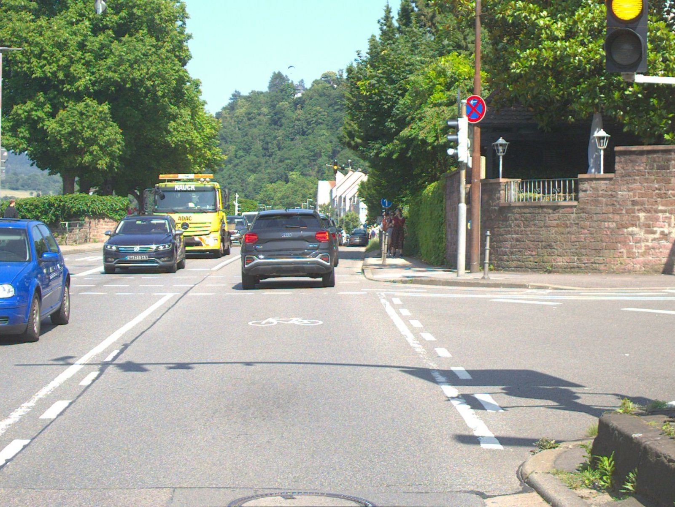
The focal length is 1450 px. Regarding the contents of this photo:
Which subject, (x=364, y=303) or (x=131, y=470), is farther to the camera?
(x=364, y=303)

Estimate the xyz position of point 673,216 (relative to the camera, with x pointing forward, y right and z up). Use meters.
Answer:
(28.21, 6.54, 0.71)

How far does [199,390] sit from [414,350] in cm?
379

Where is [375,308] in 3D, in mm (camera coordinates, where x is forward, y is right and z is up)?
(20837, 548, -788)

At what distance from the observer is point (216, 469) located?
8566 mm

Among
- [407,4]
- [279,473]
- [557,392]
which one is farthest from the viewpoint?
[407,4]

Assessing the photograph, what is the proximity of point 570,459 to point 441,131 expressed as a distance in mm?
36468

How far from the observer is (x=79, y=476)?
8.36 metres

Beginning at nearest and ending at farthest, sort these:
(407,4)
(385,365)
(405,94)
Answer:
(385,365) → (405,94) → (407,4)

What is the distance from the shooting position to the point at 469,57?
46.4 m

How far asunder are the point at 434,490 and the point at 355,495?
539 millimetres

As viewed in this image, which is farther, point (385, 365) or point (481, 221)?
point (481, 221)

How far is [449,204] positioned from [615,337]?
2468 cm

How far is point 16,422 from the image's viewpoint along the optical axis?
10281mm

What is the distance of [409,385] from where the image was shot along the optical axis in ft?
40.6

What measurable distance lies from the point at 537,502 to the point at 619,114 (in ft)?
95.6

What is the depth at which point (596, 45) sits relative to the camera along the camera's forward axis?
2960 centimetres

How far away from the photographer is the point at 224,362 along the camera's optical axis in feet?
46.8

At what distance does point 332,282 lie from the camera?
90.2ft

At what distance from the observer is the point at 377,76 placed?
4708 centimetres

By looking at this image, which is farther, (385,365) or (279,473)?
(385,365)

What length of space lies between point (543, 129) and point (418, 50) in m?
13.6

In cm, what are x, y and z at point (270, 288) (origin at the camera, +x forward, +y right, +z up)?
(2562, -120, -61)
